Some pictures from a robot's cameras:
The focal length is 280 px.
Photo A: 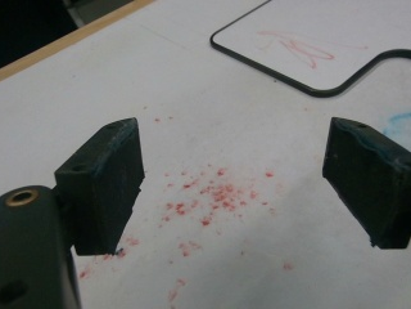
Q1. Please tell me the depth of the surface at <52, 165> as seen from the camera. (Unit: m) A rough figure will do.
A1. 0.23 metres

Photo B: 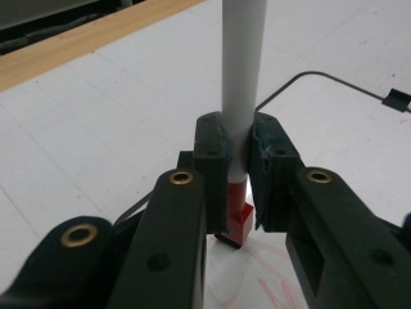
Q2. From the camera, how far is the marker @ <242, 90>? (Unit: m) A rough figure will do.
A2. 0.09 metres

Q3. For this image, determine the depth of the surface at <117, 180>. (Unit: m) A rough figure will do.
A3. 0.17 metres

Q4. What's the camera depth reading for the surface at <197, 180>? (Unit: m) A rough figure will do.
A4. 0.07 metres

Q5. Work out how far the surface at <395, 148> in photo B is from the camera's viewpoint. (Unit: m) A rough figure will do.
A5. 0.17 metres

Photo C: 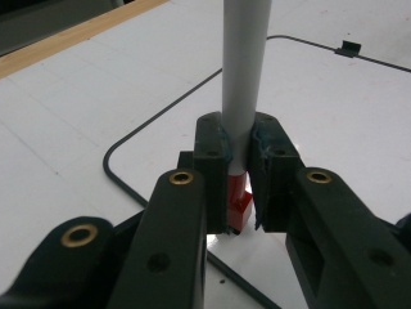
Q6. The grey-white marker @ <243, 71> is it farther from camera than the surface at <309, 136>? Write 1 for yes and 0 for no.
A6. 0

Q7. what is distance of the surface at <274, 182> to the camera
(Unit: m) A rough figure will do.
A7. 0.08 metres

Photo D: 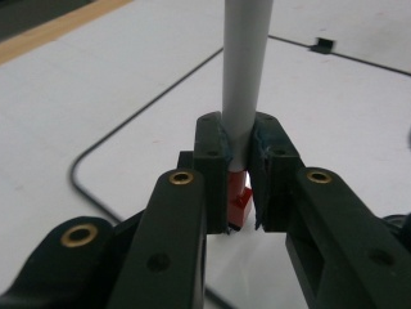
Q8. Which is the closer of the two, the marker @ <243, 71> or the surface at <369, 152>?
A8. The marker @ <243, 71>

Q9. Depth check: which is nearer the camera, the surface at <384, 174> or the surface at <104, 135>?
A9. The surface at <384, 174>

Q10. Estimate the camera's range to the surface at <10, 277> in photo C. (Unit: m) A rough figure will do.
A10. 0.14 metres

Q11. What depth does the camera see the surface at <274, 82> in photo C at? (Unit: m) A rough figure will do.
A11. 0.21 metres

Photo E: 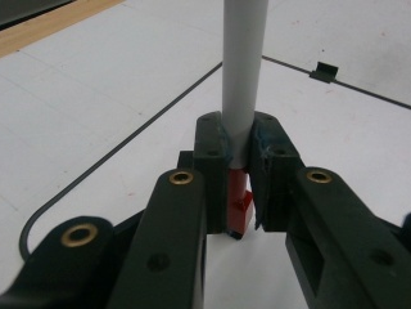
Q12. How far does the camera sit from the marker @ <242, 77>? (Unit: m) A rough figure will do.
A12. 0.08 metres

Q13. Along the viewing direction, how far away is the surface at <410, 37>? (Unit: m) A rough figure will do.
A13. 0.25 metres

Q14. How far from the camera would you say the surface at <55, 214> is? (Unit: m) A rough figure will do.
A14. 0.14 metres

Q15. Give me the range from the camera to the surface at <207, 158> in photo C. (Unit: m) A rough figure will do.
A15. 0.08 metres

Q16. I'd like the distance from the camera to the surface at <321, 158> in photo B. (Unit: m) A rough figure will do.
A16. 0.17 metres

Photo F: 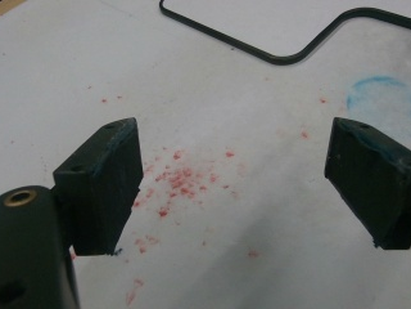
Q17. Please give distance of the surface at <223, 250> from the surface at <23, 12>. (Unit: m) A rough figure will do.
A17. 0.35 metres

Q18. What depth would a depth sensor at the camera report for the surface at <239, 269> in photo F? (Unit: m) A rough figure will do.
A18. 0.13 metres

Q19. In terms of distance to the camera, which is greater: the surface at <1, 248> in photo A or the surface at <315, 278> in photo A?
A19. The surface at <315, 278> in photo A

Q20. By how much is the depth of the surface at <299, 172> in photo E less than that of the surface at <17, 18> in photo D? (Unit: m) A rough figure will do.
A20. 1.31 metres

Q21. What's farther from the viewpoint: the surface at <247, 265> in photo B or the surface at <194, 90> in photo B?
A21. The surface at <194, 90> in photo B

